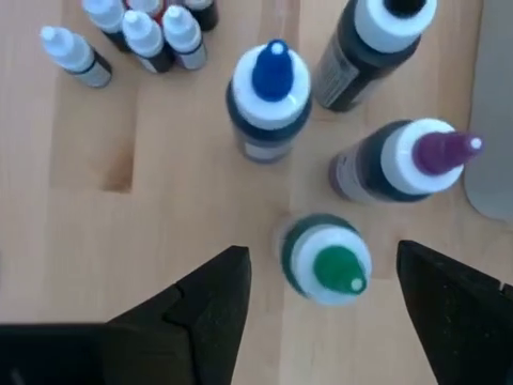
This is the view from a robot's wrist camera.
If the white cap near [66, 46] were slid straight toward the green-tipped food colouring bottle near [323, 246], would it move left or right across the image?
right
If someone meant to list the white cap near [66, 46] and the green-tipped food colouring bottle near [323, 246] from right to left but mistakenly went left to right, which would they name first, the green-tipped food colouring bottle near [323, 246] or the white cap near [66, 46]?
the white cap
